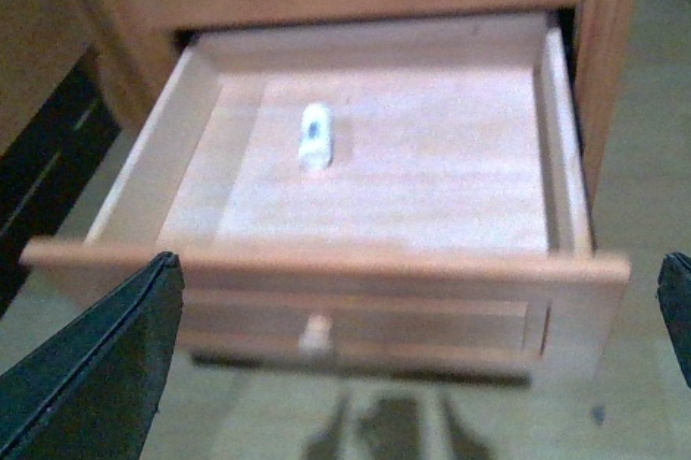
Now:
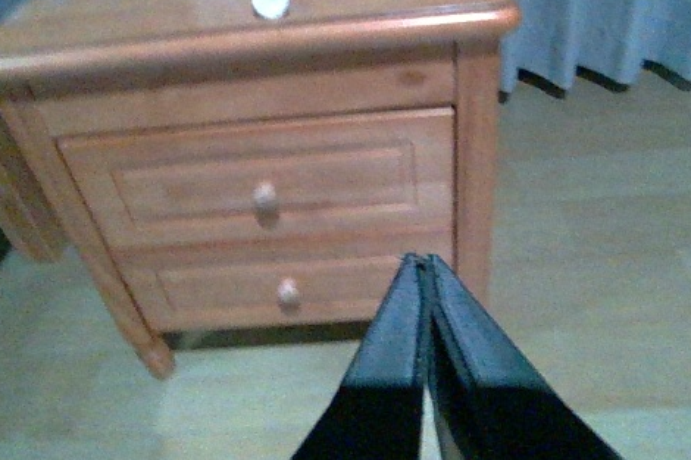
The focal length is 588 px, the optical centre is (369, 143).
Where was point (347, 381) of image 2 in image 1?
on the gripper
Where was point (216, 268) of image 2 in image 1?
hidden
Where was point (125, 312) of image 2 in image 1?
hidden
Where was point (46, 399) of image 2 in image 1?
hidden
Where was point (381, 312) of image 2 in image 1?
on the gripper
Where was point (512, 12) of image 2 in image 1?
out of view
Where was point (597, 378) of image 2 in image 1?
out of view
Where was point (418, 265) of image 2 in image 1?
on the gripper
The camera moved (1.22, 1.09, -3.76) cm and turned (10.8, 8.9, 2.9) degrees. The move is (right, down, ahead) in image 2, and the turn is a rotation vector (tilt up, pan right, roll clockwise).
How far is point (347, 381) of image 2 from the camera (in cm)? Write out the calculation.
In image 1: it moves with the camera, so can't triangulate
Estimated depth: about 7.0 cm
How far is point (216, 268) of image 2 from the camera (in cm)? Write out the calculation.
In image 1: hidden, so can't triangulate
Estimated depth: about 64.4 cm
